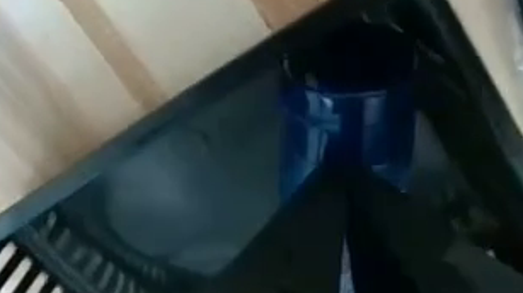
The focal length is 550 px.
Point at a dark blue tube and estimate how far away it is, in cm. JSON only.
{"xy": [346, 89], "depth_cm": 10.5}
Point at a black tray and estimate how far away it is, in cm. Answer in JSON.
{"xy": [50, 241], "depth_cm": 17.3}
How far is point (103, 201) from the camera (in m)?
0.168
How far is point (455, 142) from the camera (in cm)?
14.5
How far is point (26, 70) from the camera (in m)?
0.152
